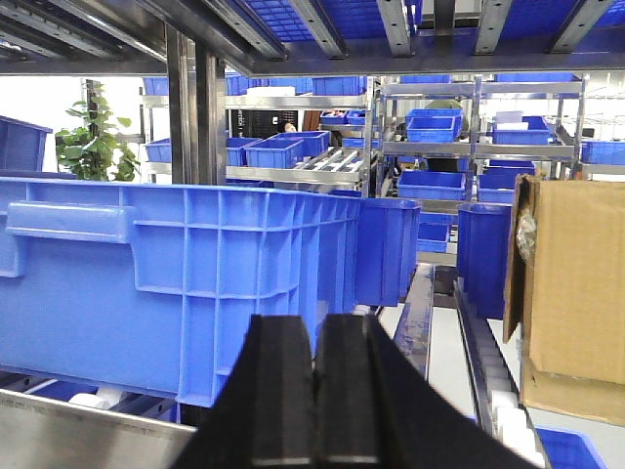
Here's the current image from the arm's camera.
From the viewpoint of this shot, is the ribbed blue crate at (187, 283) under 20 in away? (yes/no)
yes

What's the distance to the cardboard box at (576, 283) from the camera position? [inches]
15.4 in

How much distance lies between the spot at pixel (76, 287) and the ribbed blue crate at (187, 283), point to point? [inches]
3.8 in

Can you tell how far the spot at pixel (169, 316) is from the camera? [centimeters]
35.9 cm

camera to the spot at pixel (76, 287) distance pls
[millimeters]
376 mm

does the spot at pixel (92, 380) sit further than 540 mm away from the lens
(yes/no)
no

